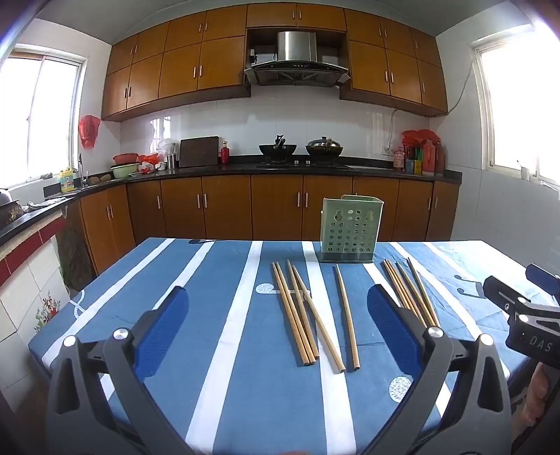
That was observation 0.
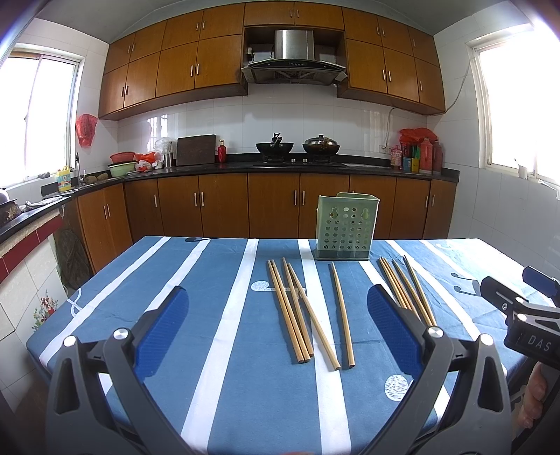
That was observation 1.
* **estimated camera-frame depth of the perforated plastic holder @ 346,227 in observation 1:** 443 millimetres
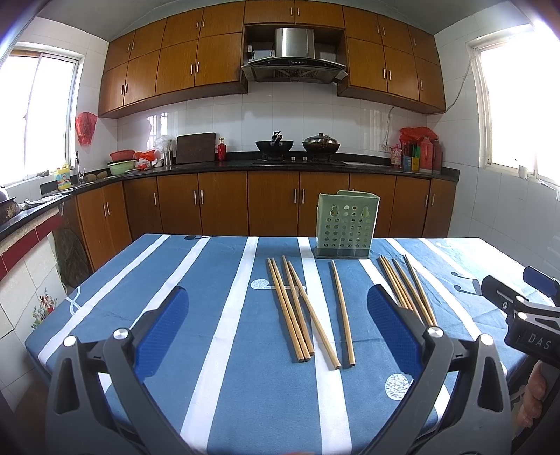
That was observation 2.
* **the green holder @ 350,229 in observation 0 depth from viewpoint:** 442 millimetres
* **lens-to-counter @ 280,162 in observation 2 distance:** 1553 millimetres
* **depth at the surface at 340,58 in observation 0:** 1552 millimetres
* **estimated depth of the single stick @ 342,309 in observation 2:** 300 millimetres
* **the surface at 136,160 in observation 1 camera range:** 1824 millimetres
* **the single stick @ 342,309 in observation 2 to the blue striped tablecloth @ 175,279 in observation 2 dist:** 304 millimetres
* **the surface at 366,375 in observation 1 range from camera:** 192 millimetres
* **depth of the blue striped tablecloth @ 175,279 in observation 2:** 369 millimetres
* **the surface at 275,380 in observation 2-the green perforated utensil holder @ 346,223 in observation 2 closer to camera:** the surface at 275,380 in observation 2
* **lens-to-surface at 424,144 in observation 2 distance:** 1573 millimetres
